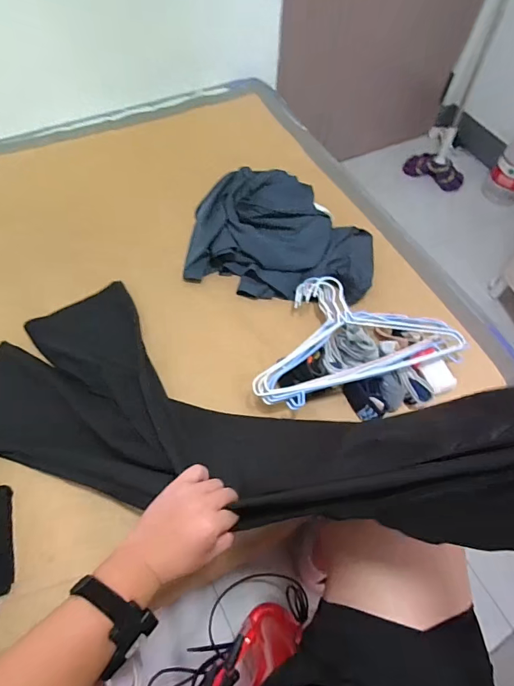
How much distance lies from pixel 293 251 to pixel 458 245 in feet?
3.616

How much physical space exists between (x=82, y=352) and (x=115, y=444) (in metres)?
0.194

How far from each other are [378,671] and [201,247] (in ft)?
2.472

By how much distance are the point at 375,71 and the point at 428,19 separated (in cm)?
21.3

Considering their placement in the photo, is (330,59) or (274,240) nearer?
(274,240)

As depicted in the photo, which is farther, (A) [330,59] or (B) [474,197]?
(B) [474,197]

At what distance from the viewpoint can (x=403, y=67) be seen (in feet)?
4.786

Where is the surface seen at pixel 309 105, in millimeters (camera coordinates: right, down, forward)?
(194, -878, 1459)

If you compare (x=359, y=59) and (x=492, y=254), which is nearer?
(x=359, y=59)

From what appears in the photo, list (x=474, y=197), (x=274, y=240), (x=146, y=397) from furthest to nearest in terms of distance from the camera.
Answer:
(x=474, y=197), (x=274, y=240), (x=146, y=397)

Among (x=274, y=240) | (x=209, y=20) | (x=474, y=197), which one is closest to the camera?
(x=274, y=240)

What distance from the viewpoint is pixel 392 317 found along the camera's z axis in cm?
76.9

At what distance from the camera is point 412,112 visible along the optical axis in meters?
1.586

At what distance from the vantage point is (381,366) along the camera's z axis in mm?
714

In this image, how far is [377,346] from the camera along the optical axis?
74.8 centimetres

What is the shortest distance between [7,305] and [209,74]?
1103mm

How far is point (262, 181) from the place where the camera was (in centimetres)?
86.8

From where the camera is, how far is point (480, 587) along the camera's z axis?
94.4 centimetres

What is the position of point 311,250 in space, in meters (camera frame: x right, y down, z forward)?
(0.114, -0.195, 0.829)

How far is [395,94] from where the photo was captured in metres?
1.524

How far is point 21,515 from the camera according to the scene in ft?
2.046

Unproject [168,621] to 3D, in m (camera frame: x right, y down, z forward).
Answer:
(-0.200, 0.632, 0.895)

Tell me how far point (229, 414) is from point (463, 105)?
1.499 m
